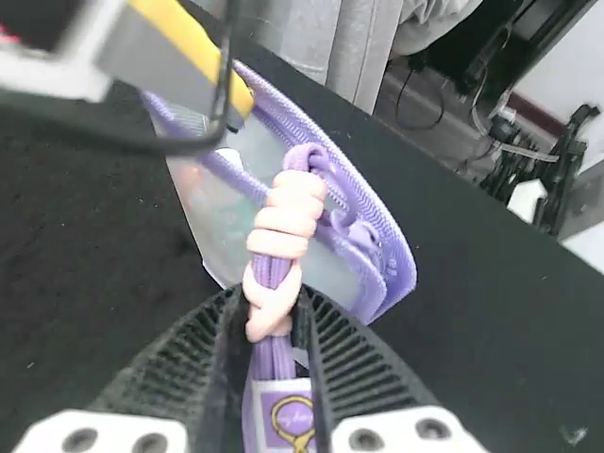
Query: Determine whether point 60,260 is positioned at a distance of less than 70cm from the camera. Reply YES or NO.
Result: YES.
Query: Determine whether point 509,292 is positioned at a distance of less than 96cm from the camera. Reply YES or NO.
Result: YES.
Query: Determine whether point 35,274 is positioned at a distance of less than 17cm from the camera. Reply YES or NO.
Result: NO.
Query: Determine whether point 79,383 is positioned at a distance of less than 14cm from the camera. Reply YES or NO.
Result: NO.
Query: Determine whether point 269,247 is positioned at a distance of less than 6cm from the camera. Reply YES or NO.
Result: NO.
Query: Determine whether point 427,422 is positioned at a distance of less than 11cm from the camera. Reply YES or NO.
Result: YES.
